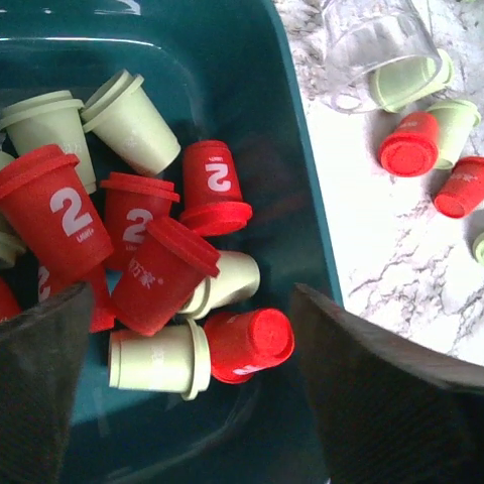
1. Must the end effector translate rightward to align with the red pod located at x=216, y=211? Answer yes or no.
yes
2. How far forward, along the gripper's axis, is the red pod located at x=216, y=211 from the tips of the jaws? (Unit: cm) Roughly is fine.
5
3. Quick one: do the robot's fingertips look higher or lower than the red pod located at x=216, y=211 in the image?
lower
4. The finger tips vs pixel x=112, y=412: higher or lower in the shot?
higher
